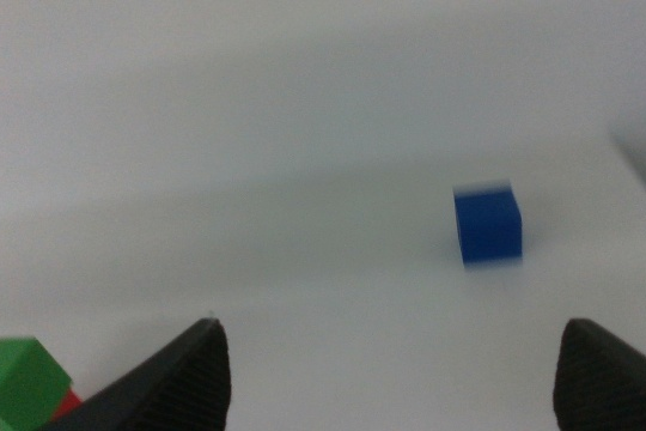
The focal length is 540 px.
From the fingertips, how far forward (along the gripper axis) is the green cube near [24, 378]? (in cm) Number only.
17.5
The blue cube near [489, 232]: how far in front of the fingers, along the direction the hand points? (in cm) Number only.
31.4
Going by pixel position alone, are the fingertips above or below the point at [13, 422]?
above
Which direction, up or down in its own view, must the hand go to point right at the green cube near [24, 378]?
down
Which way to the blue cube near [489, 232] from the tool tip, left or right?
right
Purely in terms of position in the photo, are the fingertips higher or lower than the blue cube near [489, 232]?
lower
